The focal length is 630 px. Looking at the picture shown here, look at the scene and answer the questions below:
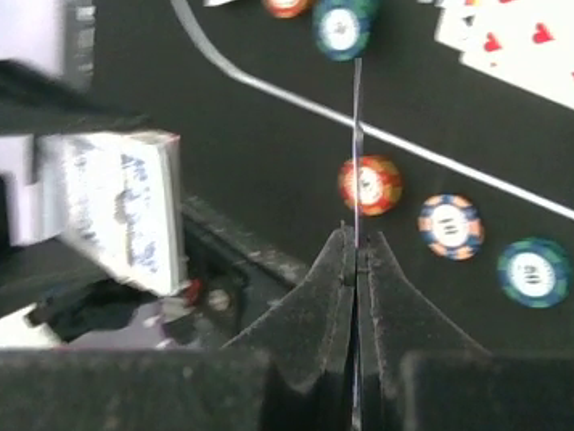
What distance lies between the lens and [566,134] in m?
0.33

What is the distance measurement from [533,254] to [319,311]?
0.29 metres

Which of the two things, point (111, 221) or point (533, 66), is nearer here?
point (111, 221)

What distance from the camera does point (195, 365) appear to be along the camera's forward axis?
0.114 feet

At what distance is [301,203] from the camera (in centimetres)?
50.4

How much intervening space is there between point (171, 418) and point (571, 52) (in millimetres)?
342

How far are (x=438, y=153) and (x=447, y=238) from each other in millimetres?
55

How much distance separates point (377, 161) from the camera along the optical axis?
42.1 cm

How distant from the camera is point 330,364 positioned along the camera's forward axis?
75mm

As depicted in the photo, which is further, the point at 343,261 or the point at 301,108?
the point at 301,108

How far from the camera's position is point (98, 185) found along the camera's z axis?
302 mm

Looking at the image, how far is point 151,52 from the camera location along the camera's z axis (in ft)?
2.00

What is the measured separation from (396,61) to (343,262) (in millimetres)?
313

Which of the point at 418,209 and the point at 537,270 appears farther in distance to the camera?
the point at 418,209

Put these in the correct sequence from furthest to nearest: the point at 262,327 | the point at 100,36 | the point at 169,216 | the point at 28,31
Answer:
the point at 28,31, the point at 100,36, the point at 169,216, the point at 262,327

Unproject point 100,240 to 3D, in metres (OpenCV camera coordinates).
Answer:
(-0.087, 0.011, 0.313)

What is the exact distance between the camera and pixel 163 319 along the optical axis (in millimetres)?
704

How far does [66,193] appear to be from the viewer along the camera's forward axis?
327mm

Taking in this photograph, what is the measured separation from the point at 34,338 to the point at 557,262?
405 millimetres

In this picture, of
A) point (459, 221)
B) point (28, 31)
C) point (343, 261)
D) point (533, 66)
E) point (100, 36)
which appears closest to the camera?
point (343, 261)

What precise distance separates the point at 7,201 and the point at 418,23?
0.26m

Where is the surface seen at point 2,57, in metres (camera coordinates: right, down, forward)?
(-0.326, -0.183, 0.753)

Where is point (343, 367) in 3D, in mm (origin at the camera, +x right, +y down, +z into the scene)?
(7, 17, 74)
